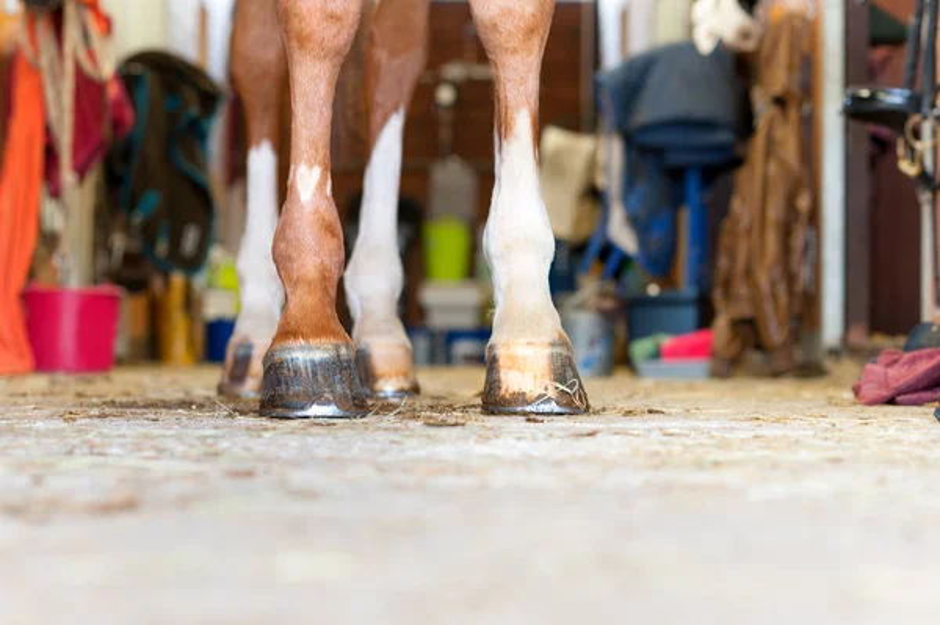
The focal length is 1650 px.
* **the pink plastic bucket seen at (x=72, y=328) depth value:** 15.1 ft.
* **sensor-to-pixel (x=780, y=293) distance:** 14.9 ft.
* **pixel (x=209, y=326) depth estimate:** 21.8 ft.
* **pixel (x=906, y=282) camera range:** 17.4 ft.
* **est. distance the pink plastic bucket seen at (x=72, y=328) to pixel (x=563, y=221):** 5.9 ft.
